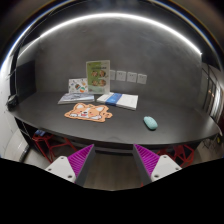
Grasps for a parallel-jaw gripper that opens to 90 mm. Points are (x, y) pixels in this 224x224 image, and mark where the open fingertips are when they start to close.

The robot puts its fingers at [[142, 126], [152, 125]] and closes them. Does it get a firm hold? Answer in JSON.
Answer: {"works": false, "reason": "finger_hits_object"}

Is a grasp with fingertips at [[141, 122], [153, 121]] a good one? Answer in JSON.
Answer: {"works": true}

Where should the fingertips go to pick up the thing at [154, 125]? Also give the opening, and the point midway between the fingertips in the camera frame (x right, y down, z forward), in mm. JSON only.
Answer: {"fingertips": [[143, 122], [157, 127]], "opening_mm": 87, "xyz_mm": [212, 74, 444]}

